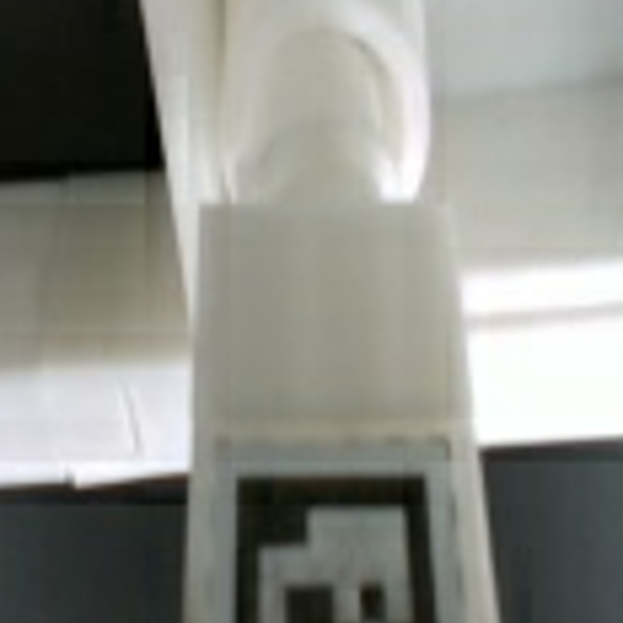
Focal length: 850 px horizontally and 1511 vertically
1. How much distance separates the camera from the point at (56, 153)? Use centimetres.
17.5
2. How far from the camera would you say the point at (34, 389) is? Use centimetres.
16.1
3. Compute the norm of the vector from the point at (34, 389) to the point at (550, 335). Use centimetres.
9.7
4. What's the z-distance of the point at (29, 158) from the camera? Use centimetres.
17.6
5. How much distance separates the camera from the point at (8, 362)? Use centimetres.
16.1
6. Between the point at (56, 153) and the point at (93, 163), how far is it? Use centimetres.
0.8
